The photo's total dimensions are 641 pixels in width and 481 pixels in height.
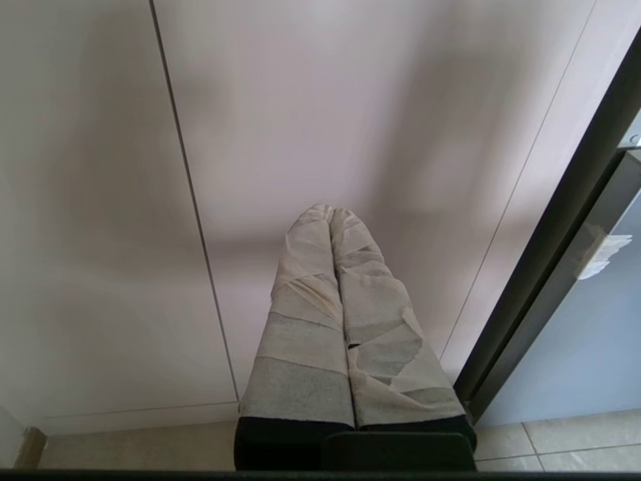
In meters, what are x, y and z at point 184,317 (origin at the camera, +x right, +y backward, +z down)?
(-0.243, -0.754, 0.136)

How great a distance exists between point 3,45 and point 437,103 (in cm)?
46.5

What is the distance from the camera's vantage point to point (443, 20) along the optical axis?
0.469 meters

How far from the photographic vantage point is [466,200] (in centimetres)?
66.2

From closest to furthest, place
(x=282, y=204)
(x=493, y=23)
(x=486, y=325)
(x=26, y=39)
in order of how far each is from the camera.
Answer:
1. (x=26, y=39)
2. (x=493, y=23)
3. (x=282, y=204)
4. (x=486, y=325)

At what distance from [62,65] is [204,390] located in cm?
73.9

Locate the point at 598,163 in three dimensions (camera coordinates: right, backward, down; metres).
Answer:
(0.385, -0.642, -0.107)

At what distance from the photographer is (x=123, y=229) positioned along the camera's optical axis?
0.588 m

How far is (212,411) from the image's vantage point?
1038 mm

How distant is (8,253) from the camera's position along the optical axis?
57.5 centimetres

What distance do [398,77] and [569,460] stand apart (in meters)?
1.053

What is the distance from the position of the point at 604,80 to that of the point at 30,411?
1.169 metres

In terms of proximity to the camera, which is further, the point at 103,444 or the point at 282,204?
the point at 103,444

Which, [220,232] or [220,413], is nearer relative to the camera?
[220,232]

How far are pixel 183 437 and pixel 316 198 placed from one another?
0.781 metres

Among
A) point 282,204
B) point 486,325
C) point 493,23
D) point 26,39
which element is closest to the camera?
point 26,39

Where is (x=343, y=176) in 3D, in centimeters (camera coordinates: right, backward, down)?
(2.7, -59.3, -8.6)

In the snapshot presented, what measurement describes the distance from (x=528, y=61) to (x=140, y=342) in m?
0.740

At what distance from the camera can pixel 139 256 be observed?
0.629m

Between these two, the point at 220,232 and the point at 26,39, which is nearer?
the point at 26,39

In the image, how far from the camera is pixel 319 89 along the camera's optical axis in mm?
500

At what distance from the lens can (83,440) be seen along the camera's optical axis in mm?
1047

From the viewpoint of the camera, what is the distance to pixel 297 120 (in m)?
0.523
